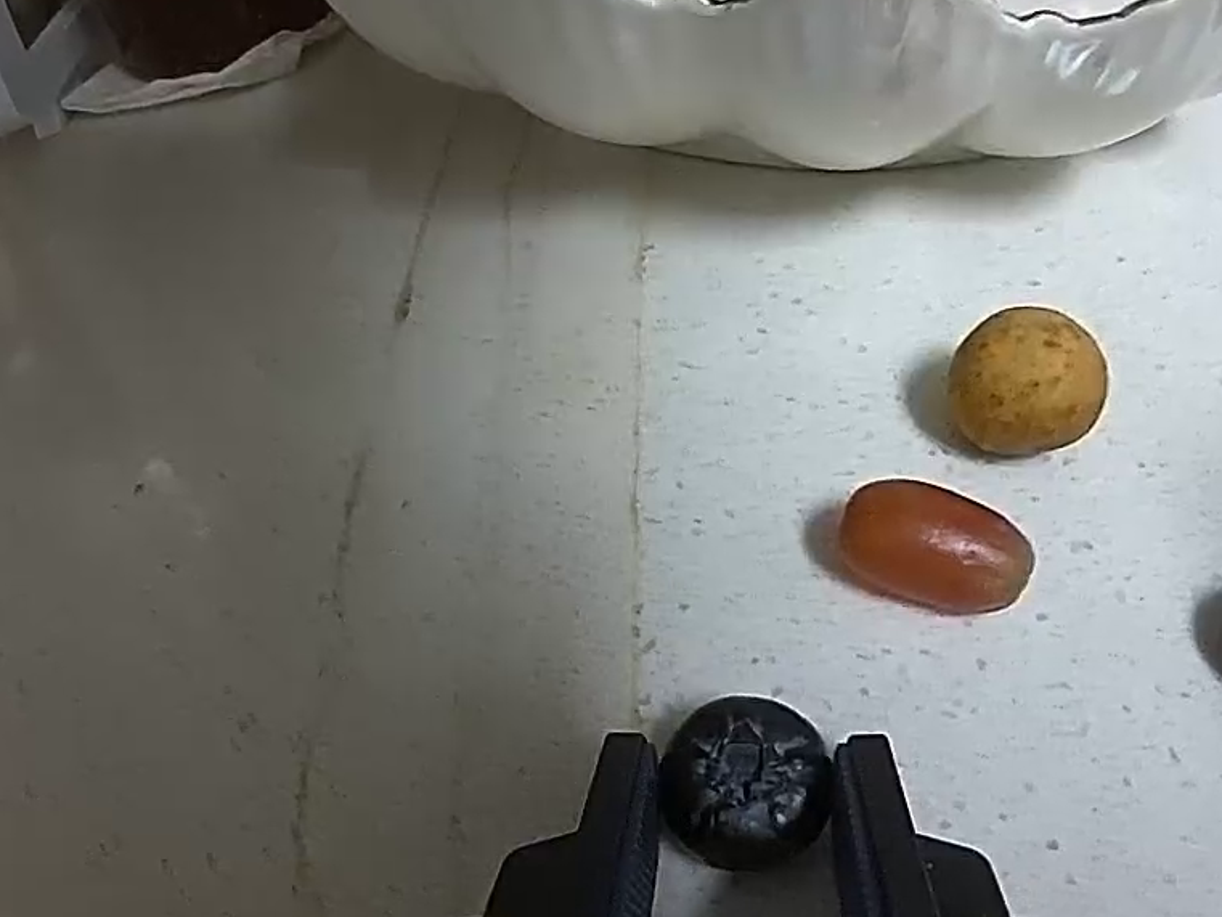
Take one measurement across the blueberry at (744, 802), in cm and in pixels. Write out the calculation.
Real size: about 2.2 cm
Opposite edges: (740, 870), (752, 697)
Size in pixels = sqrt((752 - 740)^2 + (870 - 697)^2) = 173 px
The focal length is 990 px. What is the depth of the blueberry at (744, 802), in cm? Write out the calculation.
Depth = focal length * real size / size in pixels = 990 * 2.2 / 173 = 12.6 cm
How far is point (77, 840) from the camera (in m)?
0.121
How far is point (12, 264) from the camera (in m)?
0.207
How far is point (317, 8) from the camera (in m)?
0.261
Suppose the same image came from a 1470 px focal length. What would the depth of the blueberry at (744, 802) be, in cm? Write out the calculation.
Depth = focal length * real size / size in pixels = 1470 * 2.2 / 173 = 18.7 cm
